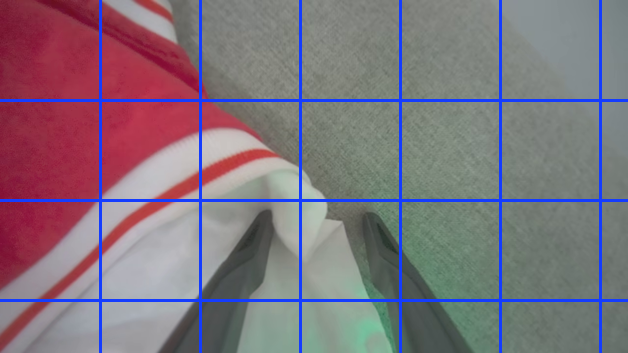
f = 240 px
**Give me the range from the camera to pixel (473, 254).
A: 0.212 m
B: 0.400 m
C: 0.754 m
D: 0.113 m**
D

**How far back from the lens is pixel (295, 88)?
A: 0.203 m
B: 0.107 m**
B

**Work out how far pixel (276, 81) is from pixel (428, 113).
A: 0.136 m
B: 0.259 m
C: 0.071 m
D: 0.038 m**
C

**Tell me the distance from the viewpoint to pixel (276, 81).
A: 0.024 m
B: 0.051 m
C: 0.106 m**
C

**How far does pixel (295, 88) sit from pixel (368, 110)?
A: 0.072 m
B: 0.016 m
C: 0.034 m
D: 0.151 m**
C

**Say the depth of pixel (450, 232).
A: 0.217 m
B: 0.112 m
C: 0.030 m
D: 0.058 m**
B

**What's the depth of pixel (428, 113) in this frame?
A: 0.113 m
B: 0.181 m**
A

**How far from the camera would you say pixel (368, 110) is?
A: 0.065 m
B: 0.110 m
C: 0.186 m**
B

